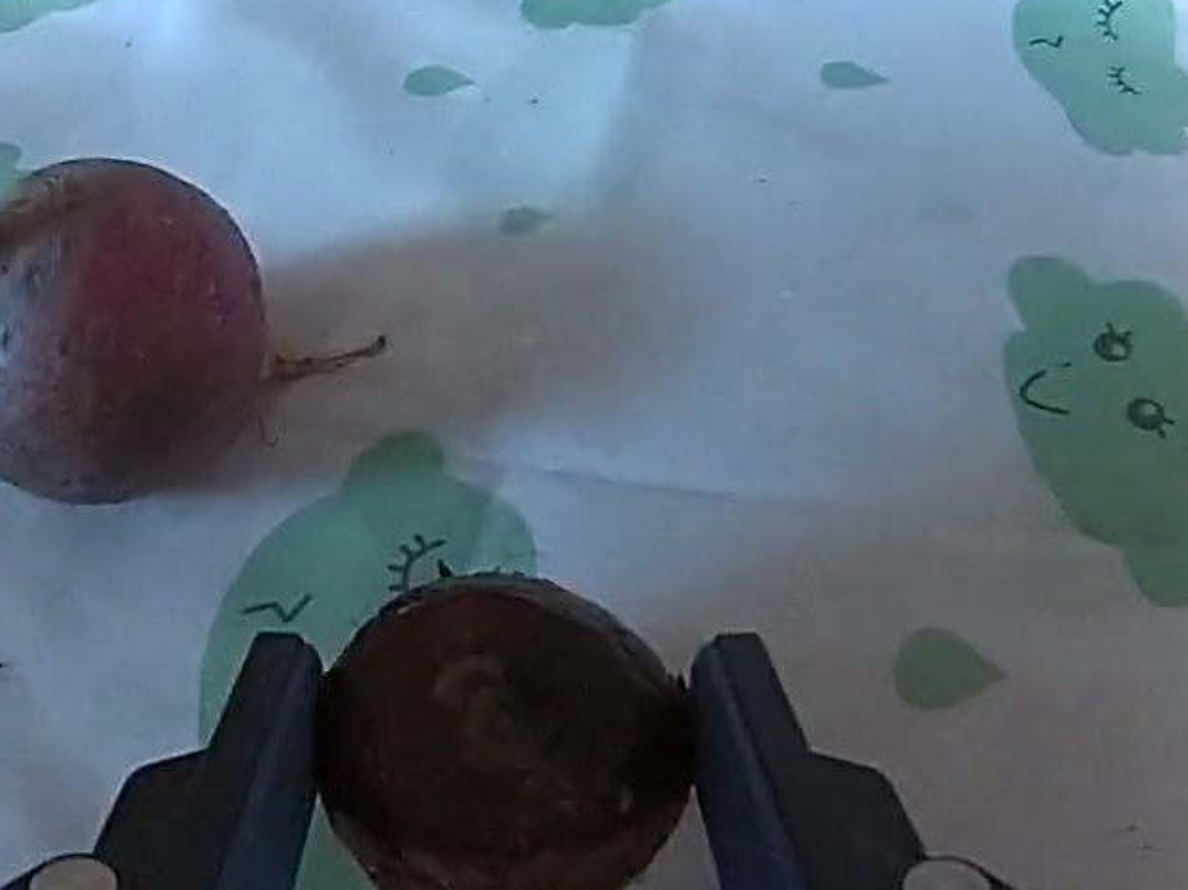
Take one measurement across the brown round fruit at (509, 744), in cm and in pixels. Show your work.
Real size ≈ 3.8 cm
Endpoints: (362, 869), (637, 636)
Size in the image = √((637 - 362)² + (869 - 636)²) = 360 px
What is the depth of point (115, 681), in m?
0.147
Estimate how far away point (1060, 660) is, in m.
0.133
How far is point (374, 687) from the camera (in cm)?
11.4
